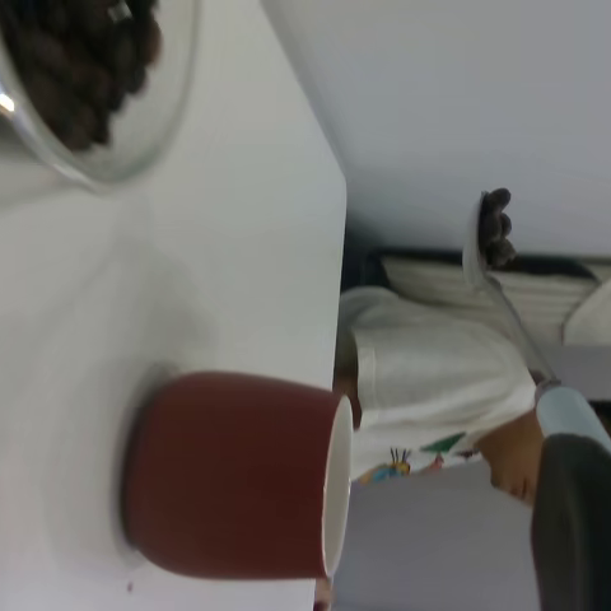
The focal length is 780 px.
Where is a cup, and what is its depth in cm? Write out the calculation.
Location: (236, 486)
Edges: (229, 578), (244, 375)
Size in the image = √((244 − 229)² + (578 − 375)²) = 204 px
Actual size ≈ 8.7 cm
Depth = focal length × actual size / size in the image = 780 × 8.7 / 204 = 33.3 cm
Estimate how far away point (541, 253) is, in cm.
129.8
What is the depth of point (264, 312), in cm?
55.8
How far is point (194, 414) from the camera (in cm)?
33.2
